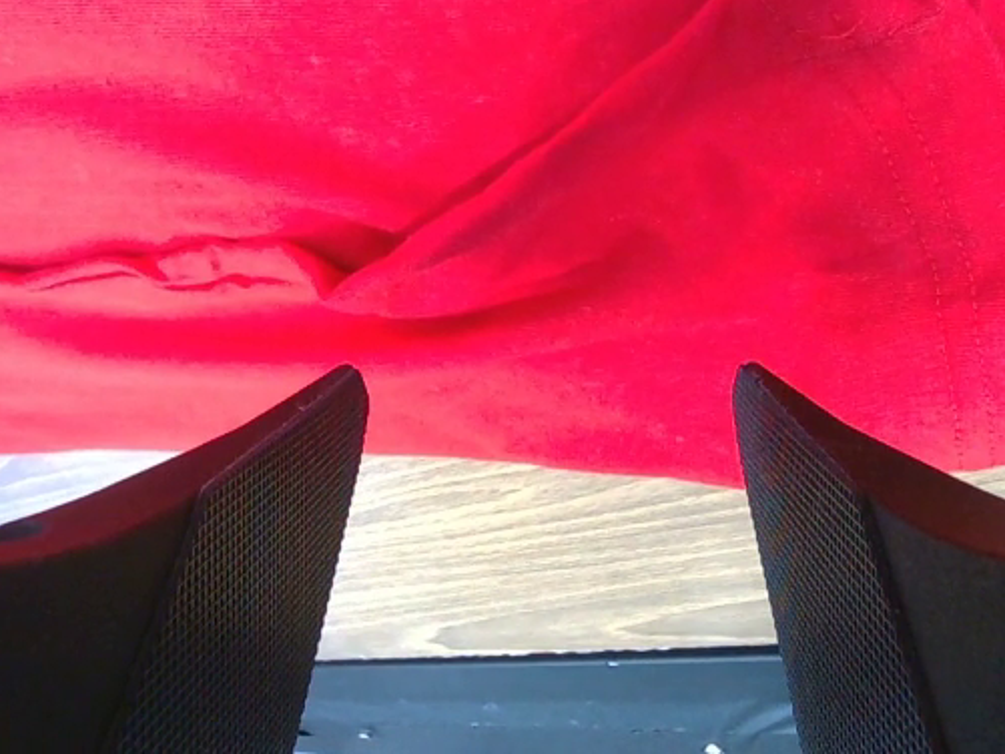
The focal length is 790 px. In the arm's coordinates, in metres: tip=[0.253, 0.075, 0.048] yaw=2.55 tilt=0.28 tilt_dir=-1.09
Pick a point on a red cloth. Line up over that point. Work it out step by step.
Red cloth: at (542, 107)
Spot straight below the gripper: (582, 279)
Gap right in the image ≈ -0.009 m
Gap up in the image ≈ 0.039 m
Image right, in the arm's axes = (cos(yaw), sin(yaw)) = (cos(2.55), sin(2.55)) = (-0.830, 0.558)
Image up, in the arm's axes = (-sin(yaw), cos(yaw)) = (-0.558, -0.830)
Move = gap right × image right + gap up × image up = -0.009 × (-0.830, 0.558) + 0.039 × (-0.558, -0.830) = (-0.014, -0.037) m
Goal = tip + move = (0.253, 0.075) + (-0.014, -0.037) = (0.239, 0.038) m
Distance to move = √((-0.014)² + (-0.037)²) = 0.040 m
Lined up before the move (within 0.02 m)? 0.040 ≥ 0.02, so no
